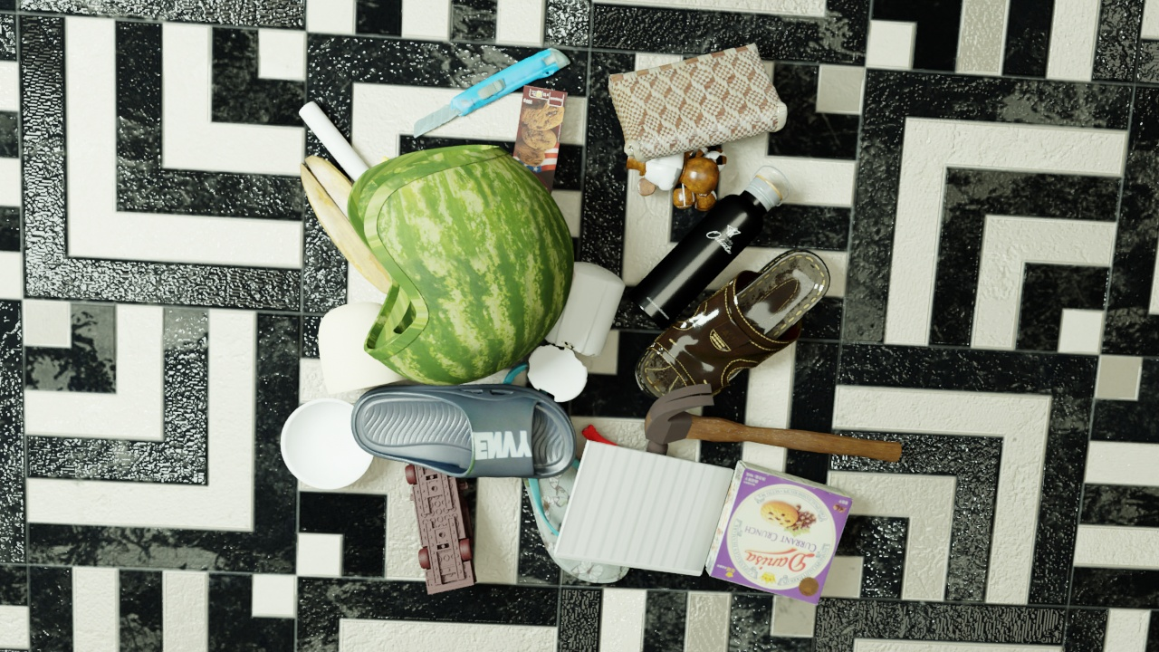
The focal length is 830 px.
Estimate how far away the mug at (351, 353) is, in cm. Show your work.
Edge pixels: (344, 304), (365, 389)
True span parallel to the image plane ≈ 10.2 cm
Apparent span = √((365 − 344)² + (389 − 304)²) = 88 px
Depth = focal length × true span ÷ apparent span = 830 × 10.2 ÷ 88 = 96.2 cm
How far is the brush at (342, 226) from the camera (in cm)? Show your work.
Edge pixels: (319, 157), (374, 287)
True span parallel to the image plane ≈ 16.7 cm
Apparent span = √((374 − 319)² + (287 − 157)²) = 141 px
Depth = focal length × true span ÷ apparent span = 830 × 16.7 ÷ 141 = 98.3 cm
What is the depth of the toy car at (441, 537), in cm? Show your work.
Edge pixels: (429, 469), (447, 591)
True span parallel to the image plane ≈ 15.1 cm
Apparent span = √((447 − 429)² + (591 − 469)²) = 123 px
Depth = focal length × true span ÷ apparent span = 830 × 15.1 ÷ 123 = 101.9 cm
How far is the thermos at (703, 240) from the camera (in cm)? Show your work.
Edge pixels: (781, 172), (644, 313)
True span parallel to the image plane ≈ 23.4 cm
Apparent span = √((781 − 644)² + (313 − 172)²) = 197 px
Depth = focal length × true span ÷ apparent span = 830 × 23.4 ÷ 197 = 98.6 cm
